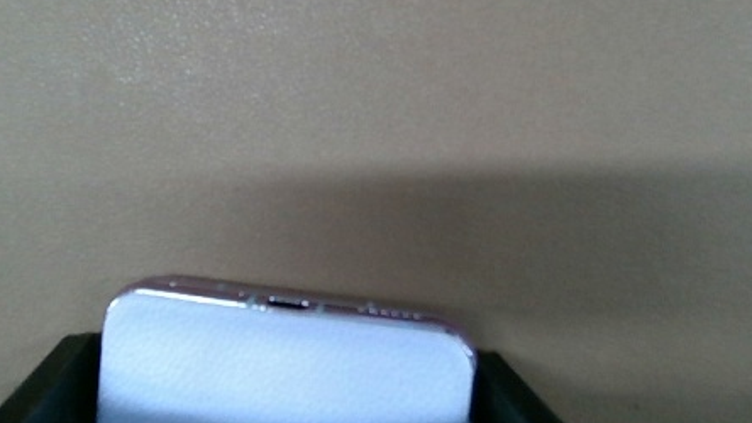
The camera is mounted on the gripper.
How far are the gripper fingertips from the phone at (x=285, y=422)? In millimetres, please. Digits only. 37
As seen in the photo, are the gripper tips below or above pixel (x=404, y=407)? above
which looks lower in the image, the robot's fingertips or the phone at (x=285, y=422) the phone at (x=285, y=422)
